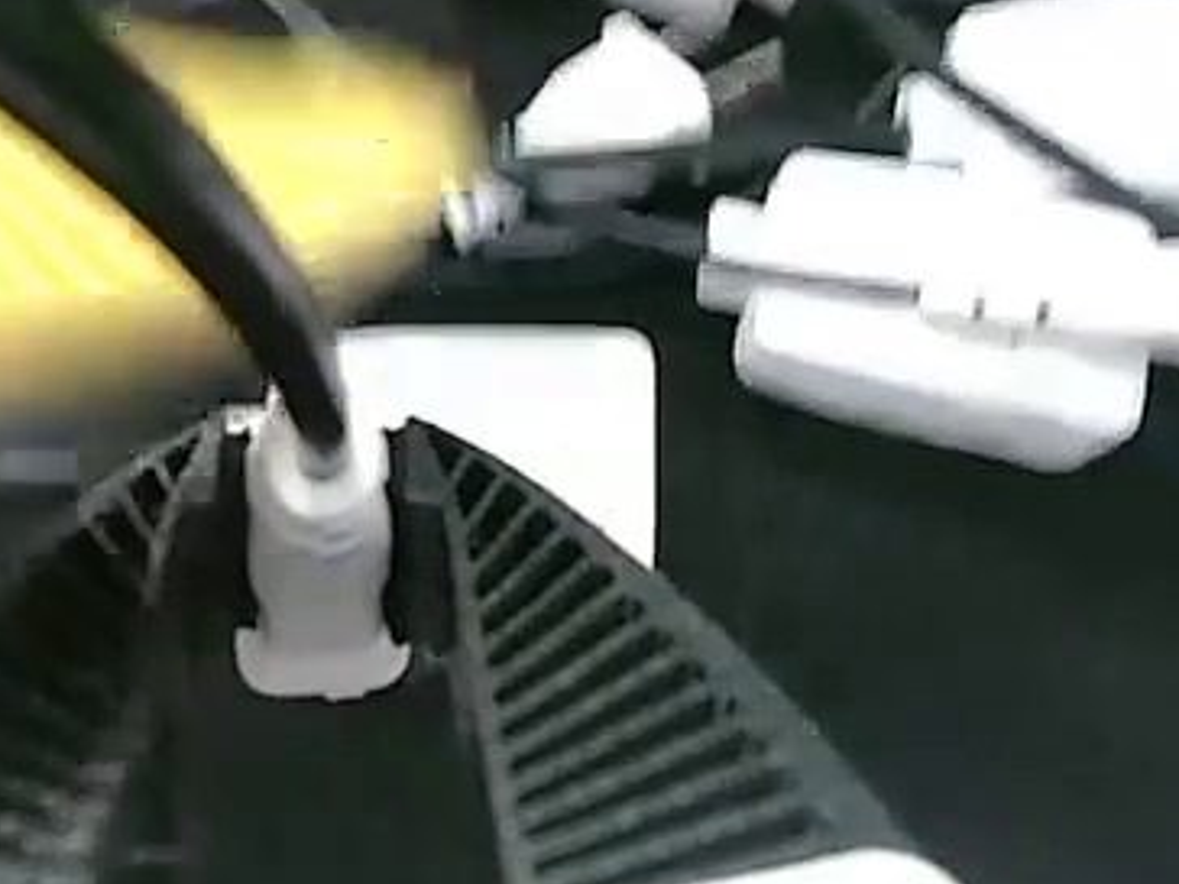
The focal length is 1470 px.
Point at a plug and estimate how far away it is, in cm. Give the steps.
Pixel: (312, 555)
Edge pixels: (246, 544), (391, 551)
Apparent size = sqrt((391 - 246)^2 + (551 - 544)^2) = 145 px
Actual size: about 1.2 cm
Distance = focal length * actual size / apparent size = 1470 * 1.2 / 145 = 12.2 cm
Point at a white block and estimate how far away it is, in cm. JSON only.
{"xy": [523, 409], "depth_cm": 19.3}
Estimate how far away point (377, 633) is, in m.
0.130
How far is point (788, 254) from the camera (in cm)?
19.3
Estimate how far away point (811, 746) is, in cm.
9.1
